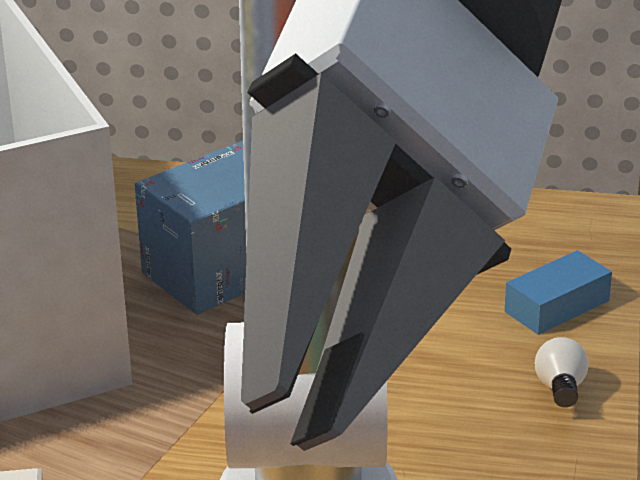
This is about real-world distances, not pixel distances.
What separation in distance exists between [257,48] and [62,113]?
242 millimetres

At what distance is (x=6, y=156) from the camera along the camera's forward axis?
878mm

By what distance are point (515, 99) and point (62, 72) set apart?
0.453 m

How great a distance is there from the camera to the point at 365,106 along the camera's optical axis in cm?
51.1

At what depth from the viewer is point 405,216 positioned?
1.683 ft

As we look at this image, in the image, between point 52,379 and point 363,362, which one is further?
point 52,379

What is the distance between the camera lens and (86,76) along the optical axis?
1585 mm

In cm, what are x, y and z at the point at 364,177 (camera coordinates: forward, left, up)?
(49.6, -1.3, 1.8)

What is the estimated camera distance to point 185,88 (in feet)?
5.167

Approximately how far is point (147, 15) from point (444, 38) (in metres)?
1.035

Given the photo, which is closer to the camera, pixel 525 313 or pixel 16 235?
pixel 16 235

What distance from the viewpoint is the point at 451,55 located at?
1.747ft

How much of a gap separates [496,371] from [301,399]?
0.229 metres

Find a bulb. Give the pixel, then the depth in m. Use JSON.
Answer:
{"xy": [562, 369], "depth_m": 0.956}

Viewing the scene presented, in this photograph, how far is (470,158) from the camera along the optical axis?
52.0 cm

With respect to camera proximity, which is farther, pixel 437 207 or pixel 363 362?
pixel 437 207

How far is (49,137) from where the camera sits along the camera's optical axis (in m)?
0.886

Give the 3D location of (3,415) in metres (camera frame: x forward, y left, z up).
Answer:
(0.958, 0.177, -0.098)
